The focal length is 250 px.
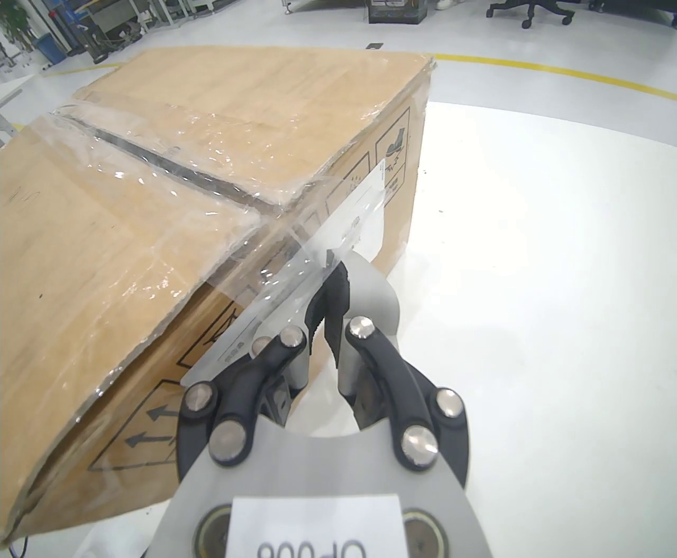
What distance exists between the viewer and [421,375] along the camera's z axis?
7.6 centimetres

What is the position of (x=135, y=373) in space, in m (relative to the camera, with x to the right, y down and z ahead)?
(-0.054, 0.029, 0.071)

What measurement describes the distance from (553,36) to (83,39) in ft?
18.615

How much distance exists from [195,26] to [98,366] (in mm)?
4898

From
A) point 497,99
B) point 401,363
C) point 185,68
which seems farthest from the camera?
point 497,99

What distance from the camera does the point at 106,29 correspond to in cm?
333.6

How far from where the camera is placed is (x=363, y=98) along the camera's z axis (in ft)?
0.371

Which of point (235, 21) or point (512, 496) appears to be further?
point (235, 21)

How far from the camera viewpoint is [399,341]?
21.6 centimetres

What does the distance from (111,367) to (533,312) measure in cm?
26.7

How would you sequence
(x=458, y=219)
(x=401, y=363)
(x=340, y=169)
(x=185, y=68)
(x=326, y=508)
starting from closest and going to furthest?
(x=326, y=508), (x=401, y=363), (x=340, y=169), (x=185, y=68), (x=458, y=219)

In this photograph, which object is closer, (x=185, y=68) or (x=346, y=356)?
(x=346, y=356)

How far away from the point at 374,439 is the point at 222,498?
0.034 m

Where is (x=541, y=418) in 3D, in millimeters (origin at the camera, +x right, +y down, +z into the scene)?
(154, 105, 166)

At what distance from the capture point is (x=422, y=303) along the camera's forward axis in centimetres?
22.8

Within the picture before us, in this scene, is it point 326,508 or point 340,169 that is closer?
point 326,508

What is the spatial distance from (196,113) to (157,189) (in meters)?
0.059

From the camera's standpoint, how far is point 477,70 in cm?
144.5

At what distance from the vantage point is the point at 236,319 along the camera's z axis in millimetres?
90

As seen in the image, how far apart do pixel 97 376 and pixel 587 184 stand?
403 mm

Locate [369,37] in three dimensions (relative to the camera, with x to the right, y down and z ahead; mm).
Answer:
(368, -1882, 1937)

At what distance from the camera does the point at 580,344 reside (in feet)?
0.593

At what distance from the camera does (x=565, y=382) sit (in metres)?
0.172
